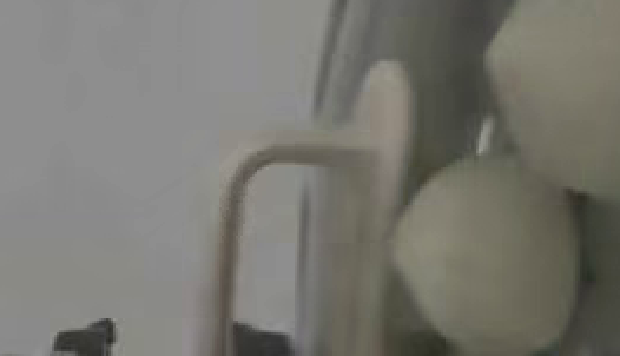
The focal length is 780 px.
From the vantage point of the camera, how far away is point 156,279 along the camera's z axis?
48.0 centimetres

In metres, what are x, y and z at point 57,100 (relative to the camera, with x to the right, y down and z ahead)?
(-0.150, -0.046, 0.441)

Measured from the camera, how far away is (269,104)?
47.7 centimetres

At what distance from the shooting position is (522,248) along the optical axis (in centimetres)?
25.4

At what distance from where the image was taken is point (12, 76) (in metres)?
0.431

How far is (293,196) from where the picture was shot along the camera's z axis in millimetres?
498

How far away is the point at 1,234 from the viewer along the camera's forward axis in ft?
1.463

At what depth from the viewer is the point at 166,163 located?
467mm

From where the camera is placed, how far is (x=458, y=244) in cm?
26.3

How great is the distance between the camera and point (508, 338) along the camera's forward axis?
261 mm

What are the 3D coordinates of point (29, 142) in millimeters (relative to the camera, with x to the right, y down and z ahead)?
(-167, -21, 441)
